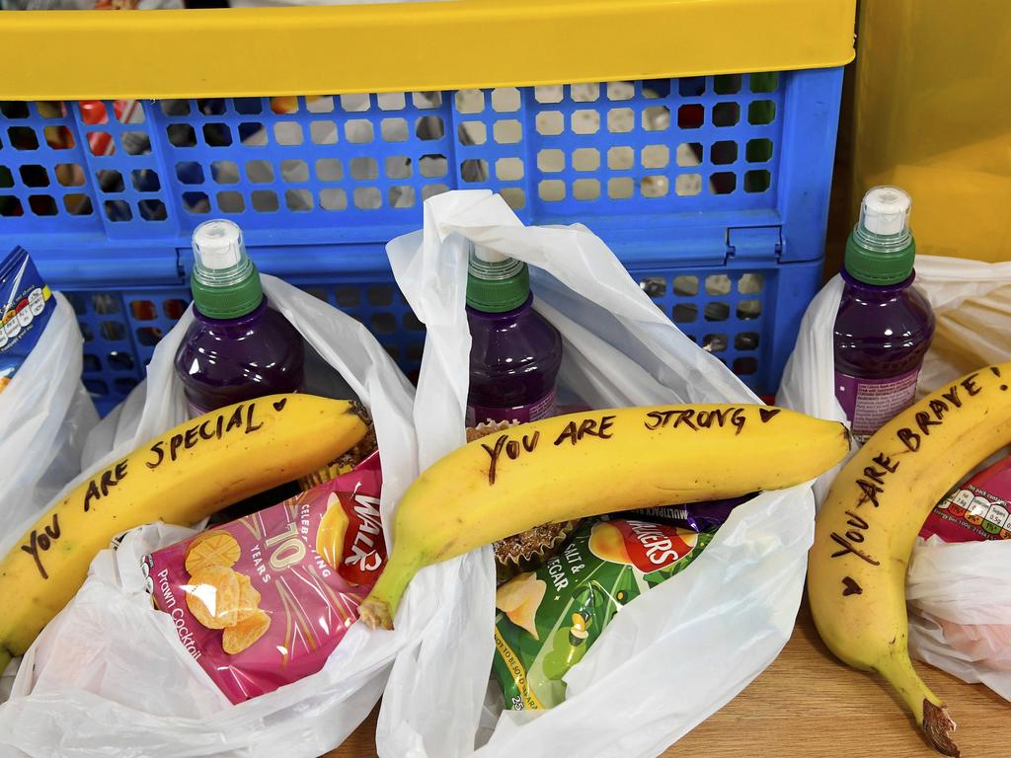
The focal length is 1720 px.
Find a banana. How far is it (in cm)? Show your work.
Location: (593, 478)
Edges: (395, 527), (840, 425)
Size in pixels = sqrt((840 - 395)**2 + (527 - 425)**2) = 457 px
Actual size ~ 20.6 cm
Distance = focal length * actual size / size in pixels = 1720 * 20.6 / 457 = 77.5 cm
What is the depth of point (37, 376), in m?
0.847
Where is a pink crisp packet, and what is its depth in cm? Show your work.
Location: (274, 583)
Edges: (187, 649), (381, 485)
Size in pixels = sqrt((381 - 187)**2 + (649 - 485)**2) = 254 px
Actual size ~ 11.3 cm
Distance = focal length * actual size / size in pixels = 1720 * 11.3 / 254 = 76.5 cm
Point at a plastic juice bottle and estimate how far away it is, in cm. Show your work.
Location: (880, 317)
Edges: (866, 439), (888, 187)
Size in pixels = sqrt((888 - 866)**2 + (439 - 187)**2) = 253 px
Actual size ~ 12.7 cm
Distance = focal length * actual size / size in pixels = 1720 * 12.7 / 253 = 86.3 cm
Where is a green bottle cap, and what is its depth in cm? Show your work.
Location: (223, 271)
Edges: (212, 220), (234, 318)
Size in pixels = sqrt((234 - 212)**2 + (318 - 220)**2) = 100 px
Actual size ~ 4.7 cm
Distance = focal length * actual size / size in pixels = 1720 * 4.7 / 100 = 80.8 cm
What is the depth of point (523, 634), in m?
0.778
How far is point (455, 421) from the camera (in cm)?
79.9
